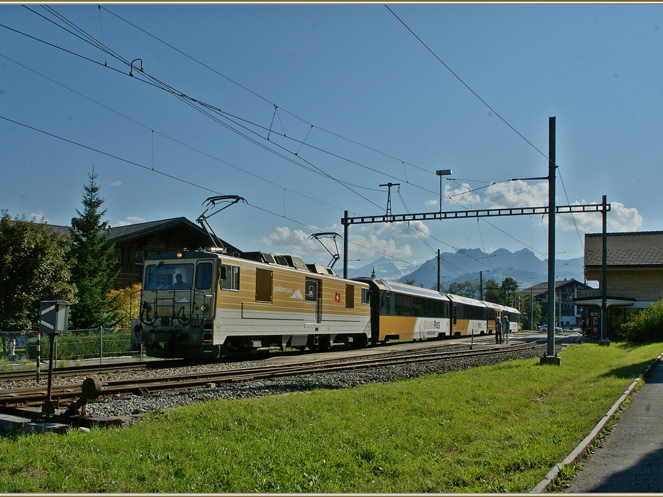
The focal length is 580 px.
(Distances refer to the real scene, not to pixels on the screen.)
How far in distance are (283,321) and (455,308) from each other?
23.0 m

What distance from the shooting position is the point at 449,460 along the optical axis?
6.48 metres

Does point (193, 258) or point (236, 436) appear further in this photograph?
point (193, 258)

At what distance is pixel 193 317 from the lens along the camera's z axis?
658 inches

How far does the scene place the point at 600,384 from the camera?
13.1 metres

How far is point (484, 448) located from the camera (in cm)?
701

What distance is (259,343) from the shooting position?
19076 mm

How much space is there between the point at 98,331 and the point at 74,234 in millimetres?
10962

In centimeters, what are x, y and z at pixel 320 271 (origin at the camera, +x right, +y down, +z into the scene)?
(-45, 96, 2370)

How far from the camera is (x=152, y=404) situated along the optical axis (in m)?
9.78

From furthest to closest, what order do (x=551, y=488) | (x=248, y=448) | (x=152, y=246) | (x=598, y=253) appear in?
(x=598, y=253) > (x=152, y=246) > (x=248, y=448) > (x=551, y=488)

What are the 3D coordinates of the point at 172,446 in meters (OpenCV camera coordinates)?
(-1.86, 2.32, 6.71)

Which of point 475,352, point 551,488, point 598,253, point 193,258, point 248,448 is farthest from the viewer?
point 598,253

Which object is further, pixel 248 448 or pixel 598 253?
pixel 598 253

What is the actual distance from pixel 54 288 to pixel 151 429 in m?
19.1

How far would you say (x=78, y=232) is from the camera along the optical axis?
1284 inches

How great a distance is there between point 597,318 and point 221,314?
34.5 metres

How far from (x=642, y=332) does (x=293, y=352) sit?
2110cm

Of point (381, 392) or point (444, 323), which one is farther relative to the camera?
point (444, 323)

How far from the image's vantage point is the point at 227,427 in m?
7.88

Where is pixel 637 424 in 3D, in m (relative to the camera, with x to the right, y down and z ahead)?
(4.67, 2.69, 8.81)

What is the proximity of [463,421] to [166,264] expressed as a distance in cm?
1174

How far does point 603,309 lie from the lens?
1339 inches
